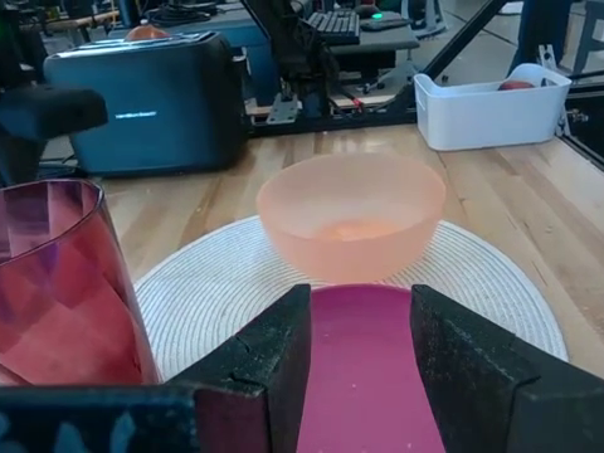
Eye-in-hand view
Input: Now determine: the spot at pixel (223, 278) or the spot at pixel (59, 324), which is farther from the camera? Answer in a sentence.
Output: I'd go with the spot at pixel (223, 278).
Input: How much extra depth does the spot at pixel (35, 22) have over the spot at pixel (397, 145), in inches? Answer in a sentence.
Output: Depth difference is 148.8 in.
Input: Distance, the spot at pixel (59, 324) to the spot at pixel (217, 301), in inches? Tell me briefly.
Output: Close to 7.1 in.
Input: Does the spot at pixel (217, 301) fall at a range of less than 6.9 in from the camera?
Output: no
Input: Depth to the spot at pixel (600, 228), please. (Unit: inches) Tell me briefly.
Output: 15.2 in.
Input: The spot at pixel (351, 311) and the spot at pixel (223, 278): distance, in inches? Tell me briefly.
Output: Somewhere around 5.5 in.
